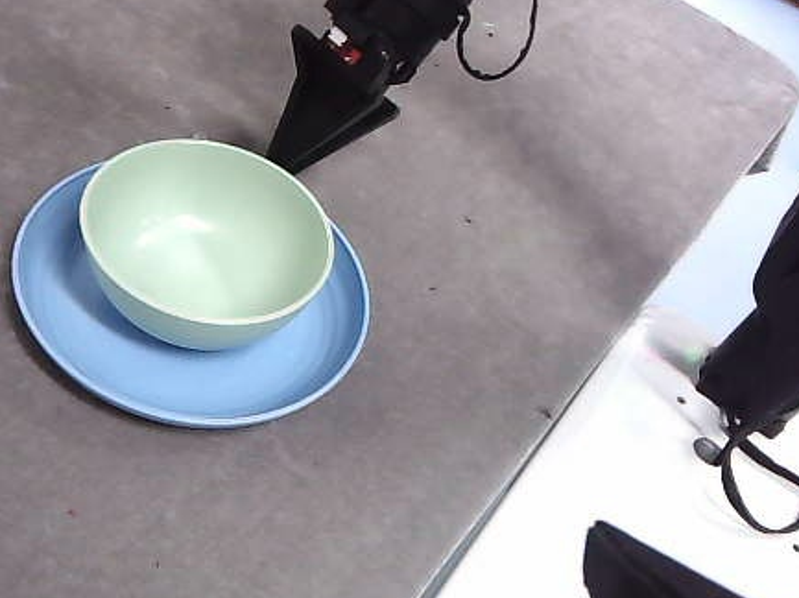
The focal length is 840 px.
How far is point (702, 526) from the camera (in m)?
0.471
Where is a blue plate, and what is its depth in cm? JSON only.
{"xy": [163, 382], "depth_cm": 43.8}
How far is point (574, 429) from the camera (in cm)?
49.4
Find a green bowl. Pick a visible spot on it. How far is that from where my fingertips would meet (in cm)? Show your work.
Where the fingertips would meet: pixel (284, 549), depth ≈ 12.3 cm
Green bowl: pixel (209, 244), depth ≈ 50.3 cm
Ahead = object depth - fingertip depth = 50.3 - 12.3 = 38.0 cm
Right of the fingertips ≈ -4.2 cm
Down from the fingertips ≈ -9.2 cm
Distance = √(ahead² + right² + down²) = √(38.0² + (-4.2)² + (-9.2)²) = 39.3 cm
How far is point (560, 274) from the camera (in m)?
0.576
